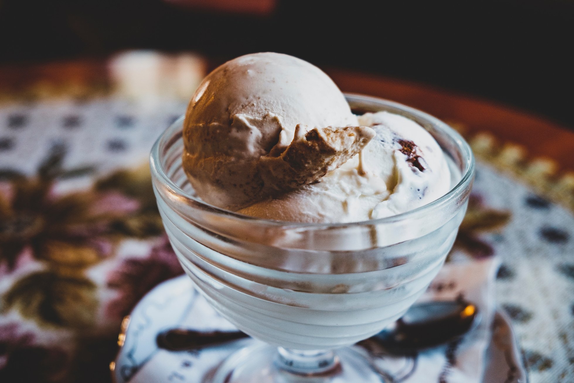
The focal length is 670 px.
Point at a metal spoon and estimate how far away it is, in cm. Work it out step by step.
Pixel: (390, 337)
Opposite edges: (158, 342), (477, 321)
Size in pixels = √((477 − 158)² + (342 − 321)²) = 320 px
Physical size ≈ 12.0 cm
Distance = focal length × physical size / size in pixels = 670 × 12.0 / 320 = 25.1 cm
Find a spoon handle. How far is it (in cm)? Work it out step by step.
Pixel: (194, 339)
Opposite edges: (156, 340), (248, 335)
Size in pixels = √((248 − 156)² + (340 − 335)²) = 92 px
Physical size ≈ 3.4 cm
Distance = focal length × physical size / size in pixels = 670 × 3.4 / 92 = 24.8 cm
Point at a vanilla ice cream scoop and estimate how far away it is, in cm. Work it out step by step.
Pixel: (369, 179)
Opposite edges: (244, 213), (442, 151)
Size in pixels = √((442 − 244)² + (213 − 151)²) = 207 px
Physical size ≈ 6.4 cm
Distance = focal length × physical size / size in pixels = 670 × 6.4 / 207 = 20.7 cm
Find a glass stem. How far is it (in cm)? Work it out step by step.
Pixel: (306, 360)
Opposite edges: (276, 359), (338, 362)
Size in pixels = √((338 − 276)² + (362 − 359)²) = 62 px
Physical size ≈ 2.3 cm
Distance = focal length × physical size / size in pixels = 670 × 2.3 / 62 = 24.9 cm
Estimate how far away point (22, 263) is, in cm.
28.1
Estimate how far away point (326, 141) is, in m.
0.189
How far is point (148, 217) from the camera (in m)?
0.317
